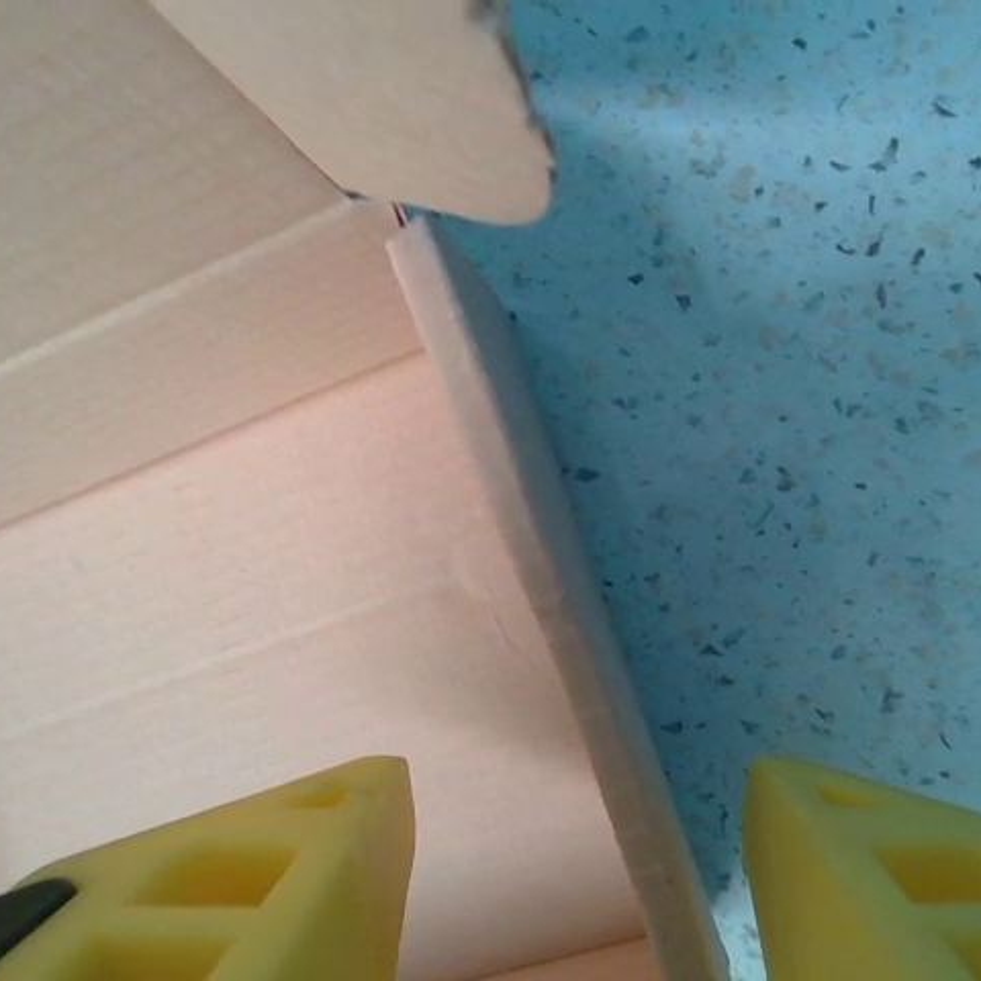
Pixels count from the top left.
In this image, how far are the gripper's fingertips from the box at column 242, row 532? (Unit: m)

My estimate: 0.078m.

